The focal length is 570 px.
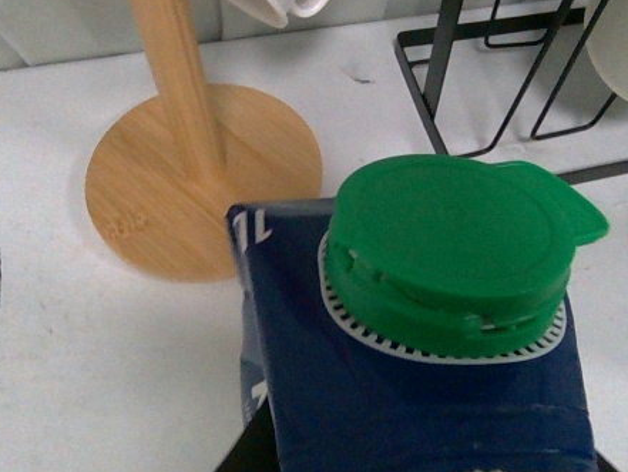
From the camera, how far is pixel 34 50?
334mm

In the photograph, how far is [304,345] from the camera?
0.230 ft

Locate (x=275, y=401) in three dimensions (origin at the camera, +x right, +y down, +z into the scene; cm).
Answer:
(-0.4, 1.9, 6.8)

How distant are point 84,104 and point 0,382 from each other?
0.164 meters

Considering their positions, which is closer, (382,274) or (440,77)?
(382,274)

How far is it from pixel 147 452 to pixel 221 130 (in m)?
0.165

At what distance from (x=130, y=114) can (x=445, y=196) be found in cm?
28.1

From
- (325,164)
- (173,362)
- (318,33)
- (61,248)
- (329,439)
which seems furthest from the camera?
(318,33)

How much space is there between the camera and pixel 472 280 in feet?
0.201

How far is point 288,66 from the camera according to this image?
1.168ft

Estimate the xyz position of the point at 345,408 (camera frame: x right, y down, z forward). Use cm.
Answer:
(0.3, 1.9, 6.4)

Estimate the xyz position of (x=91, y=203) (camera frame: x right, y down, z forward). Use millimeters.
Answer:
(-113, -17, 292)

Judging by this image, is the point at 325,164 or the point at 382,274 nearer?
the point at 382,274

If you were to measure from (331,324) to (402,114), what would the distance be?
0.940ft

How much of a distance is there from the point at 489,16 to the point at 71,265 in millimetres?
296

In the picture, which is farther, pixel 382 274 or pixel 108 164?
pixel 108 164

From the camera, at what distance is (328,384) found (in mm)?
66

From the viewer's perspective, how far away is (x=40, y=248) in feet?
0.962

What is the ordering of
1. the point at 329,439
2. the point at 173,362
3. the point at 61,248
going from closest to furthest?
the point at 329,439 < the point at 173,362 < the point at 61,248

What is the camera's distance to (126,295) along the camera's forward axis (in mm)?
281

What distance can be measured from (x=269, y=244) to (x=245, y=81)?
0.284 meters

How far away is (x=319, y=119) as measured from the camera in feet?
1.102

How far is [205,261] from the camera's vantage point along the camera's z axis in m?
0.277
